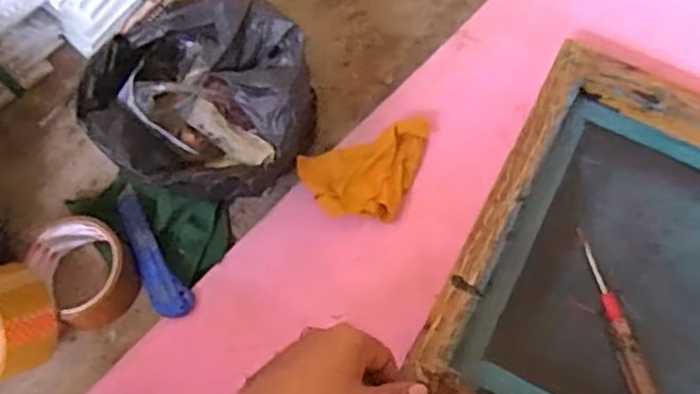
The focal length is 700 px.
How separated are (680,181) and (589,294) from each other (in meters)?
0.143

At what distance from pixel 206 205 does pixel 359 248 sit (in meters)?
0.150

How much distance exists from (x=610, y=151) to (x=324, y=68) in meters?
0.291

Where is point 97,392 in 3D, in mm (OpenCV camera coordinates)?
(-202, 155, 574)

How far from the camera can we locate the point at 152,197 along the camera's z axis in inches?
26.28

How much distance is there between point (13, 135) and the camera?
0.689m

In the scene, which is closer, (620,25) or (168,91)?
(168,91)

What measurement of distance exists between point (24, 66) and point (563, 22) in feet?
1.767

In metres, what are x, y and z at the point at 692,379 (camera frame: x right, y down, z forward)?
(0.279, 0.147, 0.568)

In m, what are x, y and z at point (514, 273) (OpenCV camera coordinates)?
(0.141, 0.065, 0.597)

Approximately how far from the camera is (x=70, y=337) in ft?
2.017

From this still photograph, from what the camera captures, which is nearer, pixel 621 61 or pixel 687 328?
pixel 687 328

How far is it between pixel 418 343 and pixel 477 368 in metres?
0.056

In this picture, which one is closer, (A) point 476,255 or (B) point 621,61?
(A) point 476,255

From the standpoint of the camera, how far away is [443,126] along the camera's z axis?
65.7cm

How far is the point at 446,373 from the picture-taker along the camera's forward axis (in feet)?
1.790

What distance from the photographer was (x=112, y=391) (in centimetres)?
57.3

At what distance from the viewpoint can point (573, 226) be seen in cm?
61.1

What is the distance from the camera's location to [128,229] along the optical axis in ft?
2.085

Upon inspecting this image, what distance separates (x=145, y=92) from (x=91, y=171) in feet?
0.538

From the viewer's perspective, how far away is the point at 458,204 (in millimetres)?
629
